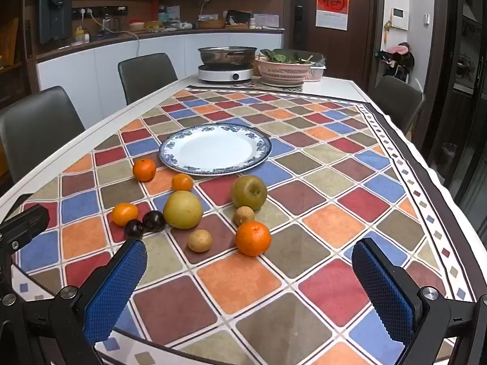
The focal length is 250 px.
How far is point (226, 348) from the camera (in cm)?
17.3
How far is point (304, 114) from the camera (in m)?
0.698
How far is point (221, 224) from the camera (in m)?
0.314
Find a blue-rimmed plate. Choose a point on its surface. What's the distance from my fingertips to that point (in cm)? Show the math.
Where the fingertips would meet: at (251, 234), depth ≈ 12.9 cm
Blue-rimmed plate: at (220, 148), depth ≈ 48.7 cm
Forward = object depth − fingertip depth = 48.7 − 12.9 = 35.8 cm
Right of the fingertips ≈ -5.9 cm
Down from the fingertips ≈ -6.9 cm
Total distance = √(forward² + right² + down²) = √(35.8² + (-5.9)² + (-6.9)²) = 36.9 cm
